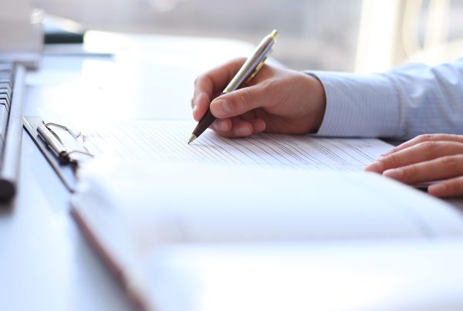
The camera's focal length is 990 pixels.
If you measured straight from the clipboard seen at (58, 148) to the silver pen seen at (240, 78) with a ruler, what would you get? Use a full sentence. Answer: The distance of the clipboard seen at (58, 148) from the silver pen seen at (240, 78) is about 0.217 m.
Am I right that the shirt cuff seen at (359, 105) is wider than 0.085 m? Answer: No
In the real world, how wide is the pen barrel seen at (204, 123)? Use a full sentence. Answer: In reality, the pen barrel seen at (204, 123) is 0.010 m wide.
please estimate depth for the silver pen seen at (240, 78)
Use a full sentence. Answer: From the viewpoint of this photo, the silver pen seen at (240, 78) is 0.944 m away.
